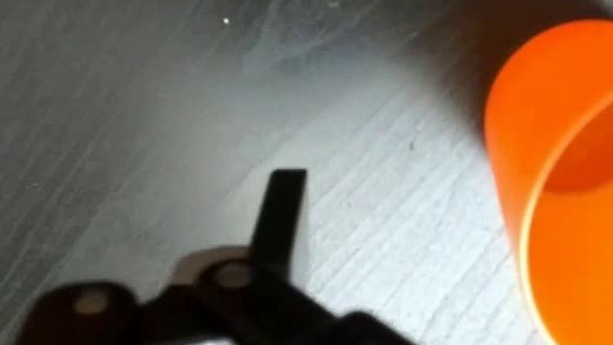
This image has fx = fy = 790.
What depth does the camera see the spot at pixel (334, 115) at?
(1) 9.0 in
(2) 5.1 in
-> 1
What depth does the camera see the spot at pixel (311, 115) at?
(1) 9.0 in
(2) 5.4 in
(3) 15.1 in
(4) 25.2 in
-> 1
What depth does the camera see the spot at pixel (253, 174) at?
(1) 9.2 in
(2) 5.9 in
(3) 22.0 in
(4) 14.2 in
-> 1
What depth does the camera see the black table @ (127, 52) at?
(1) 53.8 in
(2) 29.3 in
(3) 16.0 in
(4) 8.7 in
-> 4
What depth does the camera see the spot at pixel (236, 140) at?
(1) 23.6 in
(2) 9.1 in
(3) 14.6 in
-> 2
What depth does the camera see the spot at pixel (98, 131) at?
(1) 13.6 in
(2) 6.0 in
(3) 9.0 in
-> 3
